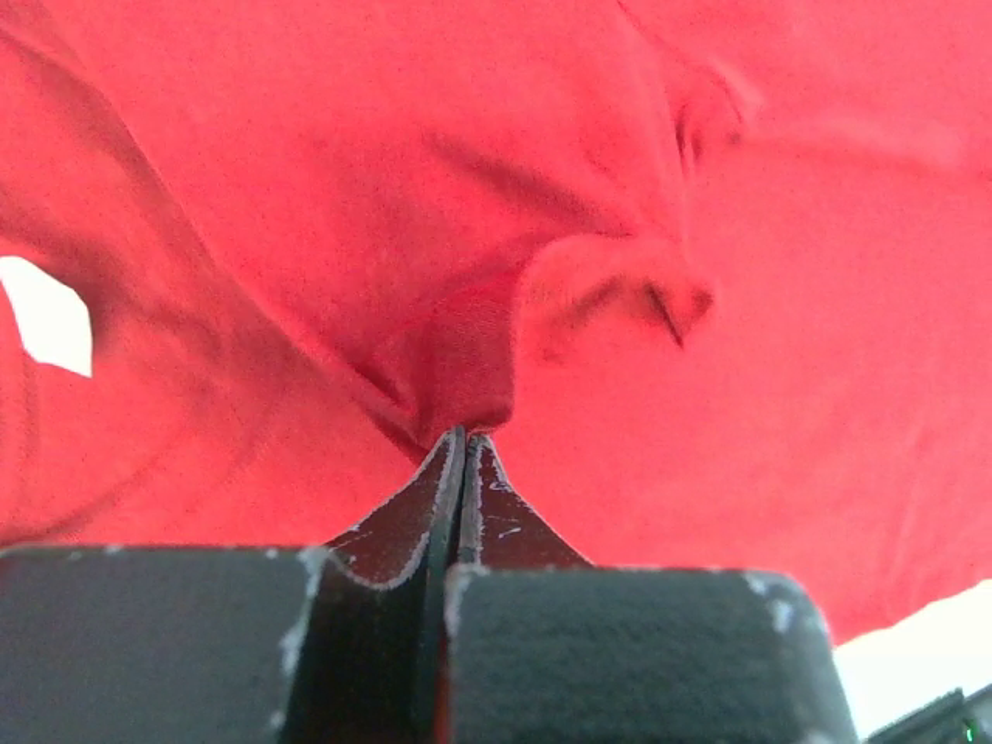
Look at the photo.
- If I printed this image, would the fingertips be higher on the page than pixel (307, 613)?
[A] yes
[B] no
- A
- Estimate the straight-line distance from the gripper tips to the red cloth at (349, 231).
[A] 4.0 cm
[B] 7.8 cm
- B
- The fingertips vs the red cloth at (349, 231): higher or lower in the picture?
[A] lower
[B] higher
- A
